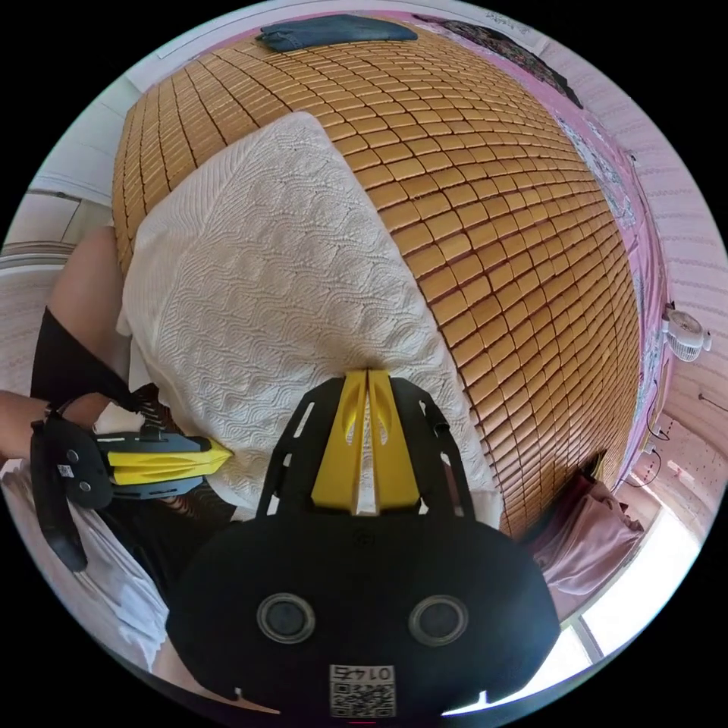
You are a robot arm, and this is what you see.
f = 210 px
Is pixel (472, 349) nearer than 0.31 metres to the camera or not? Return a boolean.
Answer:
true
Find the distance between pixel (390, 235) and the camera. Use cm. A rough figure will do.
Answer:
about 15 centimetres
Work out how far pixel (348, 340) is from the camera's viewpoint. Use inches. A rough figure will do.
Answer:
about 6 inches
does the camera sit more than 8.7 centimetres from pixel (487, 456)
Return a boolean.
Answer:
true
